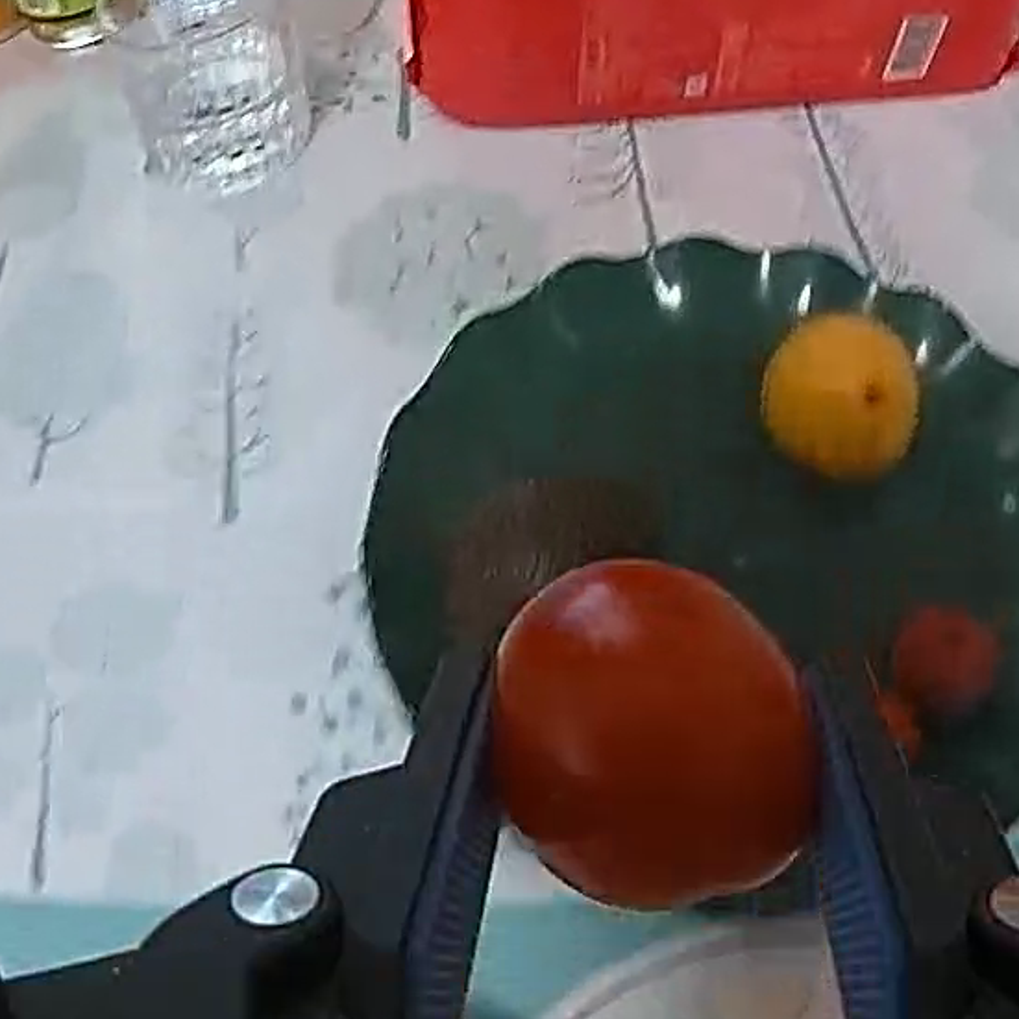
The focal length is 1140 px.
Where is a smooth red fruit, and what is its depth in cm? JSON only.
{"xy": [653, 731], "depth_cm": 10.4}
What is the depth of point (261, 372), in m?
0.409
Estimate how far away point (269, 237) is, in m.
0.449
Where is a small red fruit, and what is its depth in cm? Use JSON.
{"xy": [944, 657], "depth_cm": 32.9}
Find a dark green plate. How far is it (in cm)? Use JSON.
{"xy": [1014, 481], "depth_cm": 38.3}
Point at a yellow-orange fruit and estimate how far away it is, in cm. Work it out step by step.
Position in the image: (842, 392)
Edge pixels: (768, 359), (917, 428)
Apparent size = √((917 − 768)² + (428 − 359)²) = 164 px
True size ≈ 5.4 cm
Distance = focal length × true size / apparent size = 1140 × 5.4 / 164 = 37.5 cm
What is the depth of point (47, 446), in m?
0.385
